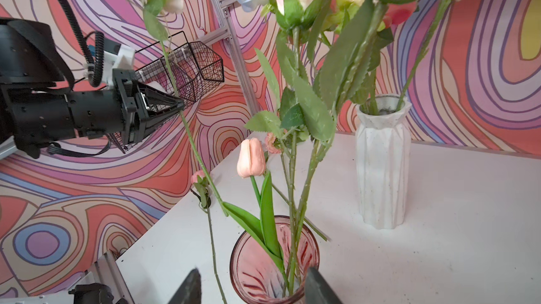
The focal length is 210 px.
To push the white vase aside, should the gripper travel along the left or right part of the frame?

right

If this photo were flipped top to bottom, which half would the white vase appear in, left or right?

right

